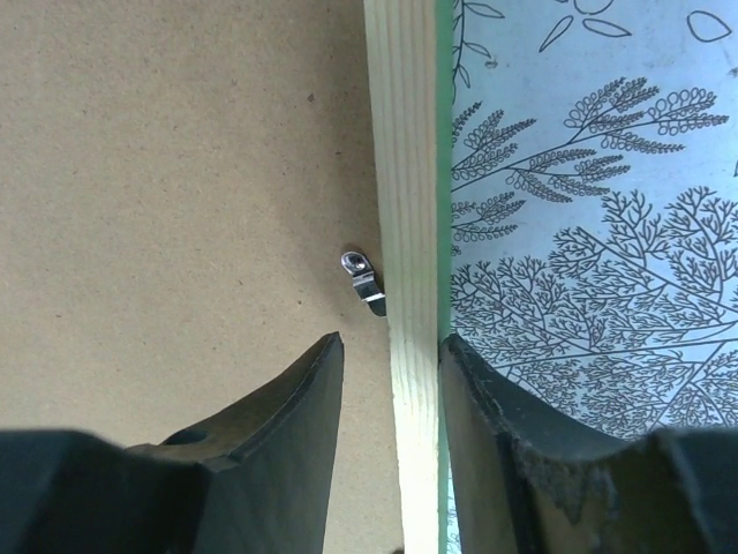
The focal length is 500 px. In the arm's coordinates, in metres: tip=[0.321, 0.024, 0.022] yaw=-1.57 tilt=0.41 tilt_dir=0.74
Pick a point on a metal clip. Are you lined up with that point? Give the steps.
Metal clip: at (363, 282)
Where the gripper would land: (398, 327)
Offset right in the image ≈ -0.013 m
Offset up in the image ≈ 0.011 m
Image right, in the arm's axes = (cos(yaw), sin(yaw)) = (cos(-1.57), sin(-1.57)) = (0.001, -1.000)
Image up, in the arm's axes = (-sin(yaw), cos(yaw)) = (1.000, 0.001)
Move = offset right × image right + offset up × image up = -0.013 × (0.001, -1.000) + 0.011 × (1.000, 0.001) = (0.011, 0.013) m
Target = tip + move = (0.321, 0.024) + (0.011, 0.013) = (0.332, 0.037) m
Length of the move = √(0.011² + 0.013²) = 0.017 m
Lined up (within 0.02 m)? 0.017 < 0.02, so yes
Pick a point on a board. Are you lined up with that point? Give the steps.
Board: at (130, 173)
Where the gripper would land: (398, 327)
Offset right in the image ≈ -0.094 m
Offset up in the image ≈ 0.038 m
Image right, in the arm's axes = (cos(yaw), sin(yaw)) = (cos(-1.57), sin(-1.57)) = (0.001, -1.000)
Image up, in the arm's axes = (-sin(yaw), cos(yaw)) = (1.000, 0.001)
Move = offset right × image right + offset up × image up = -0.094 × (0.001, -1.000) + 0.038 × (1.000, 0.001) = (0.038, 0.094) m
Target = tip + move = (0.321, 0.024) + (0.038, 0.094) = (0.359, 0.118) m
Length of the move = √(0.038² + 0.094²) = 0.101 m
Lined up (within 0.02 m)? 0.101 ≥ 0.02, so no
